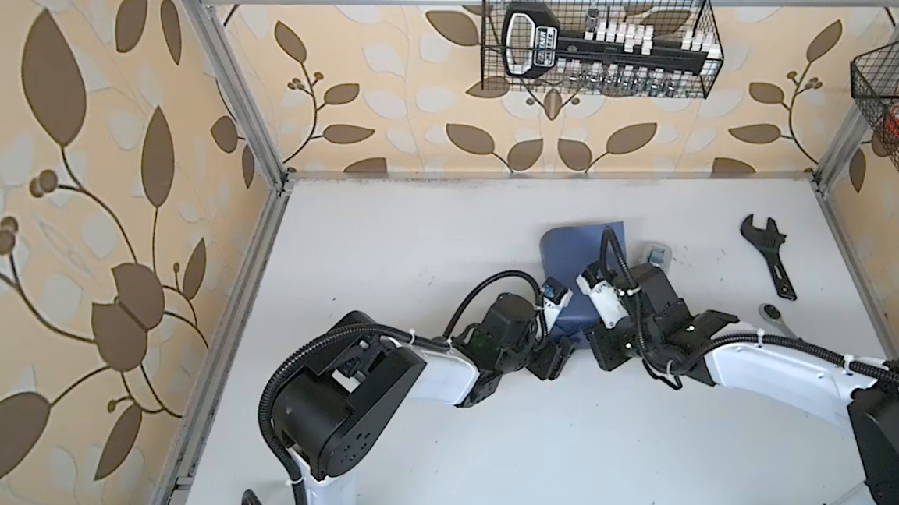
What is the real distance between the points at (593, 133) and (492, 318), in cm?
56.2
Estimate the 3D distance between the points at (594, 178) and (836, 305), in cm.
52.3
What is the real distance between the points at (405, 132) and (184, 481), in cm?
71.4
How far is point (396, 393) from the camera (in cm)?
51.0
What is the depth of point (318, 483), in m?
0.51
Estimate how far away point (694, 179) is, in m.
1.23
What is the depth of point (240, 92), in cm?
108.1
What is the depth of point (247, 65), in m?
1.06
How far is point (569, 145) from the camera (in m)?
1.21
